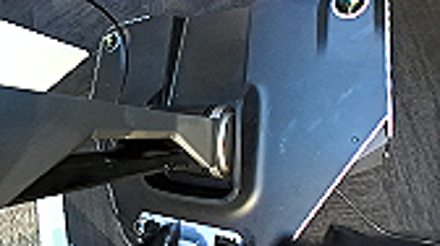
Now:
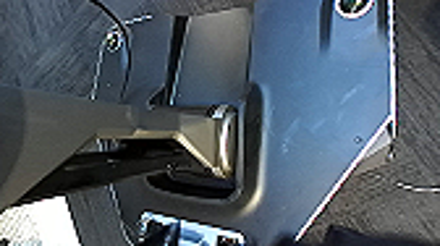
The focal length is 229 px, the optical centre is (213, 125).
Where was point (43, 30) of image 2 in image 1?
out of view
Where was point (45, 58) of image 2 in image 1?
out of view
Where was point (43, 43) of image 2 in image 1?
out of view
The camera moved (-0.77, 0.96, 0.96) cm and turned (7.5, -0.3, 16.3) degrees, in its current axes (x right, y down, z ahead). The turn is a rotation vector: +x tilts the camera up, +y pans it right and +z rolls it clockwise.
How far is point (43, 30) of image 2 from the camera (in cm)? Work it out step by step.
Same point in image 1: out of view, so can't triangulate
Depth ≈ 120.4 cm
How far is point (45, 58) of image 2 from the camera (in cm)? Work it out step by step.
Same point in image 1: out of view, so can't triangulate
Depth ≈ 119.5 cm
